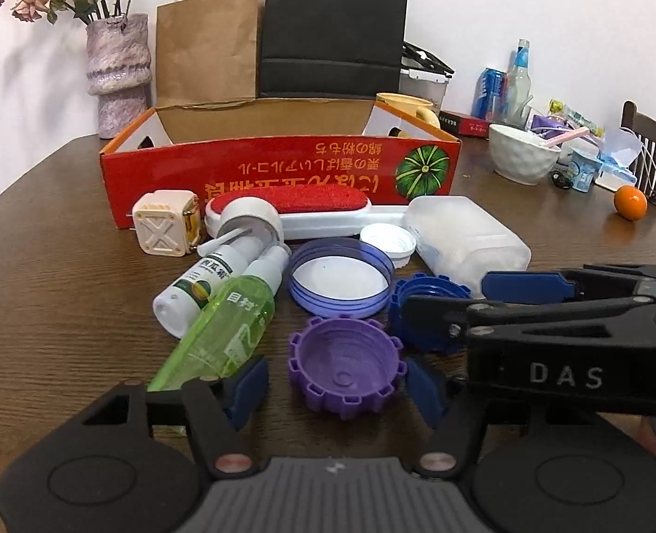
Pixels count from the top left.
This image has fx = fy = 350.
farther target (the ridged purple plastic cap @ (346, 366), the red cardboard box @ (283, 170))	The red cardboard box
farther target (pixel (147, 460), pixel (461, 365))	Pixel (461, 365)
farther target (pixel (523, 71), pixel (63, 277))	Pixel (523, 71)
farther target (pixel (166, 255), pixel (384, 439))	Pixel (166, 255)
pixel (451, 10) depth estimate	58.3cm
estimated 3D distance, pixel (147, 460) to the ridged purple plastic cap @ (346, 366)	11.2cm
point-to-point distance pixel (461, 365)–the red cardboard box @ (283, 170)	20.1cm
